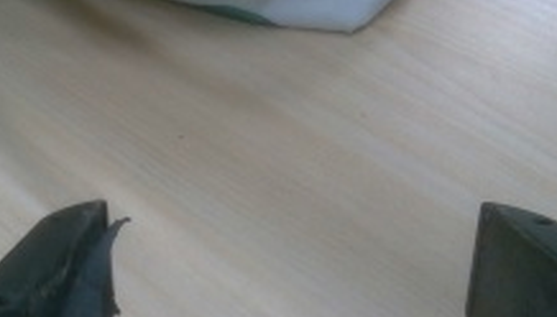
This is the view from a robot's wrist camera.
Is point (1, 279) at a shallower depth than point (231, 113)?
Yes.
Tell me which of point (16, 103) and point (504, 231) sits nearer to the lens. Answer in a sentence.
Between point (16, 103) and point (504, 231), the lens is nearest to point (504, 231).
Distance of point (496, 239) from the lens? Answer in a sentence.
Looking through the camera, point (496, 239) is about 96 mm away.
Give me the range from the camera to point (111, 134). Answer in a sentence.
From where the picture was taken, point (111, 134) is about 183 mm away.
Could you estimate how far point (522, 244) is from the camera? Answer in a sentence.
In camera coordinates, point (522, 244) has a depth of 88 mm.
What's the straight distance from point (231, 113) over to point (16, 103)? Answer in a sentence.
Point (231, 113) and point (16, 103) are 75 mm apart.
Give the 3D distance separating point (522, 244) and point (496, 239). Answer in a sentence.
The Euclidean distance from point (522, 244) to point (496, 239) measures 7 mm.
